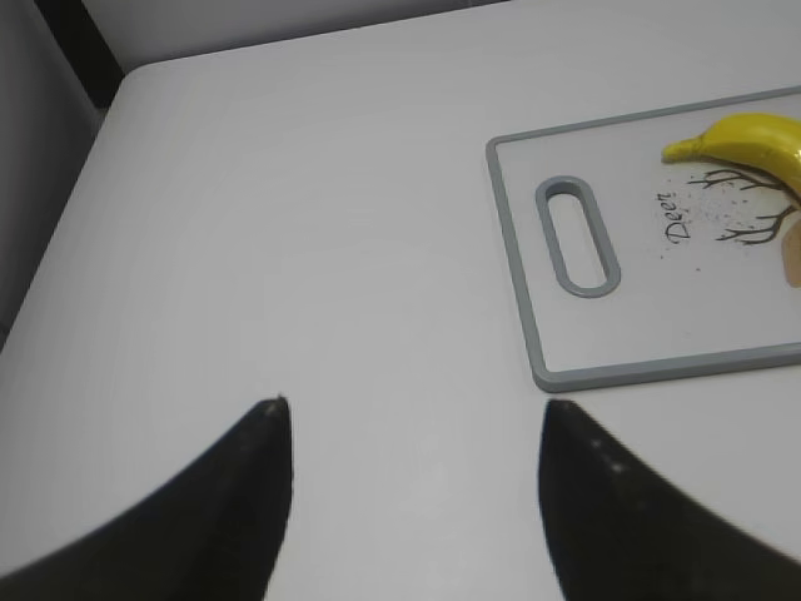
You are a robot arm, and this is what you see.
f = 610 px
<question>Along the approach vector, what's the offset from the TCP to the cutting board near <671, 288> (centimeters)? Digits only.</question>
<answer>26.1</answer>
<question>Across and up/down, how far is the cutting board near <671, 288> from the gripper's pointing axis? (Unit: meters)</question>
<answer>right by 0.164, then down by 0.067</answer>
